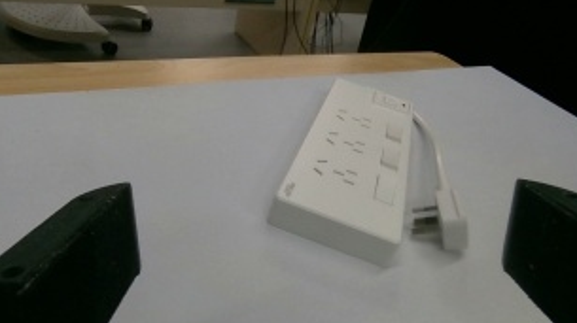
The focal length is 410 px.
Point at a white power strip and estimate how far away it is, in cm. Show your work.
Location: (341, 197)
Edges: (301, 148), (405, 187)
Size in the image = √((405 − 301)² + (187 − 148)²) = 111 px
Actual size ≈ 8.3 cm
Distance from the camera = focal length × actual size / size in the image = 410 × 8.3 / 111 = 30.7 cm
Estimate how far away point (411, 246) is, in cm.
29.2
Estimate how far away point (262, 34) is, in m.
1.980
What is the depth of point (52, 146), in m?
0.296
